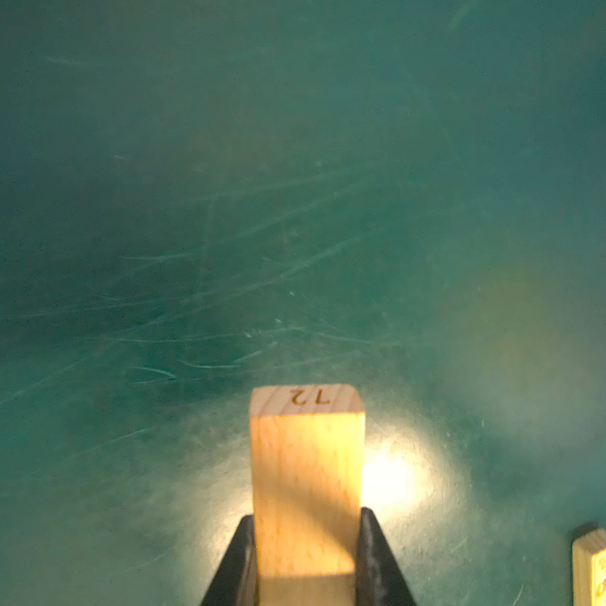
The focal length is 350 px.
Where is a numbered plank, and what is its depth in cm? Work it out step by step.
Pixel: (306, 422)
Opposite edges: (253, 495), (360, 495)
Size in pixels = 360 - 253 = 107 px
Physical size: about 2.4 cm
Distance = focal length * physical size / size in pixels = 350 * 2.4 / 107 = 7.9 cm
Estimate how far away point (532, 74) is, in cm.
19.3
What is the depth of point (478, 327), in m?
0.198
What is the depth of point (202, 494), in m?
0.159
